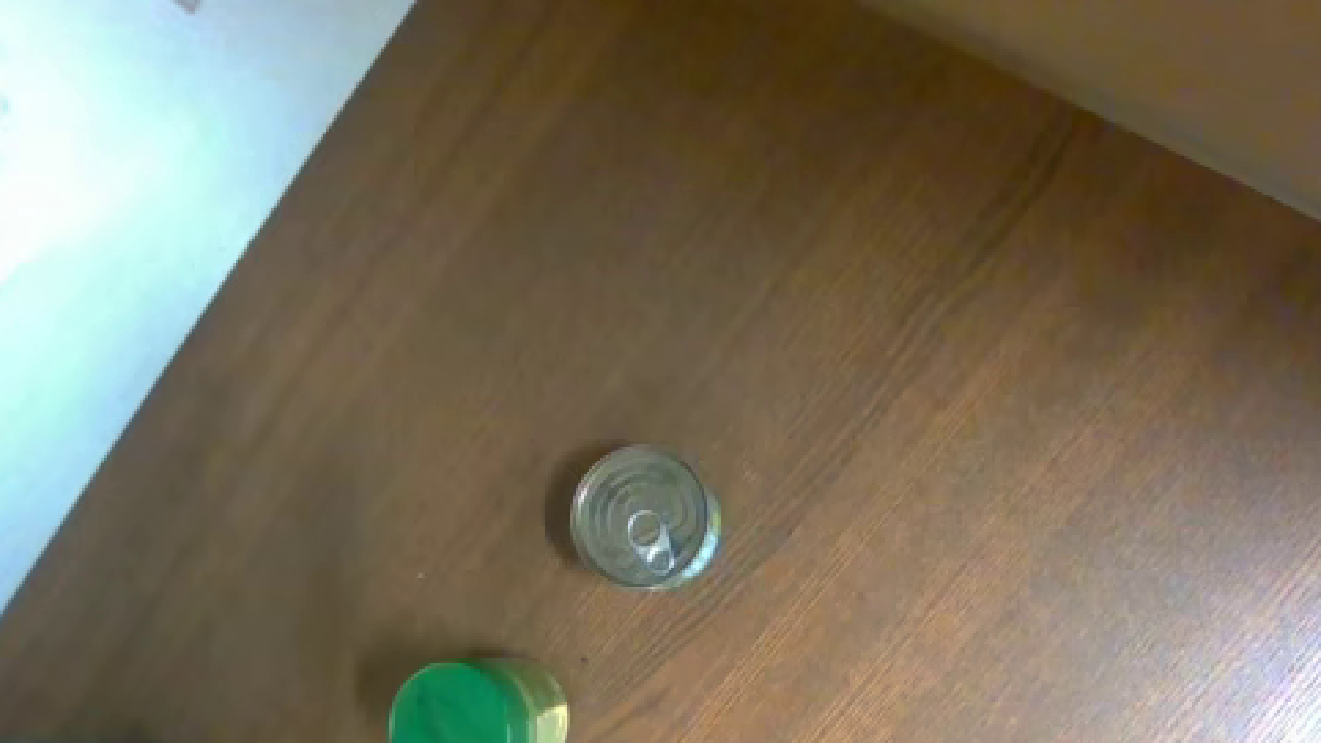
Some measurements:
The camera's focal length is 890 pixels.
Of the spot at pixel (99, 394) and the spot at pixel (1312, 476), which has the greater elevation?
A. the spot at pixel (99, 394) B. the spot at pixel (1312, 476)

A. the spot at pixel (99, 394)

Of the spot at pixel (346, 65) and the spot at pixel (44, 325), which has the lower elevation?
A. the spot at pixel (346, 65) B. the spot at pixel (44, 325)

A. the spot at pixel (346, 65)

